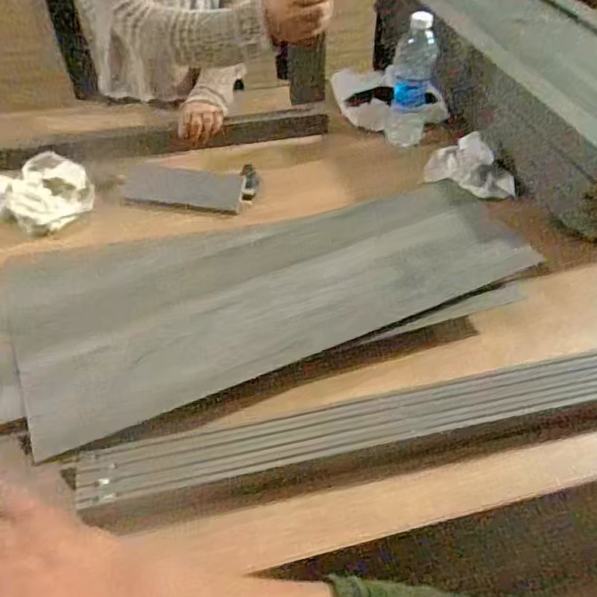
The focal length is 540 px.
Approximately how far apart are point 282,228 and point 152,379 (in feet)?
1.01

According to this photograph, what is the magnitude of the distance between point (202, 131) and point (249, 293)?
1.411 feet

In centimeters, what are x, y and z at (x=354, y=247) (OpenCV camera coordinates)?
(7.8, -7.1, 75.3)

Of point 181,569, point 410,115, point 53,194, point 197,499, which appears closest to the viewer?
point 181,569

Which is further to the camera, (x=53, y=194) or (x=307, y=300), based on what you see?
(x=53, y=194)

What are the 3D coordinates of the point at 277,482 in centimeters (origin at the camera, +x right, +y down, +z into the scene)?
(-2.4, 20.6, 60.4)

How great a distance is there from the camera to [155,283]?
72.4cm

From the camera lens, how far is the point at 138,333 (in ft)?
2.16

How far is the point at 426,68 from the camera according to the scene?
948 mm

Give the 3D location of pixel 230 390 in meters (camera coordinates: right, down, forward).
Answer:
(-0.076, 0.103, 0.602)

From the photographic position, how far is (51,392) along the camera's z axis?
1.926ft

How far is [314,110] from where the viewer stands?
1.04 metres

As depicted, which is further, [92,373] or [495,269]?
[495,269]

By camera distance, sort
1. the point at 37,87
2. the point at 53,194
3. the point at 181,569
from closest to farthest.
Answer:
the point at 181,569 → the point at 53,194 → the point at 37,87

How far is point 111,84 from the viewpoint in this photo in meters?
1.14

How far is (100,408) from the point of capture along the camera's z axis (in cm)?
57.8

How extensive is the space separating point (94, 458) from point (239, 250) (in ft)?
1.12

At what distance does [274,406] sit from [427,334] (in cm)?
20.7

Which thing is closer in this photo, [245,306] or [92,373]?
[92,373]

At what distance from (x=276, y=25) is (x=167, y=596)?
84.7cm

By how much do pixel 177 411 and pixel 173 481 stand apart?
72mm

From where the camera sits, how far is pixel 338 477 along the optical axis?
613 millimetres

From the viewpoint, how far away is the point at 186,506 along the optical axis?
56.5cm
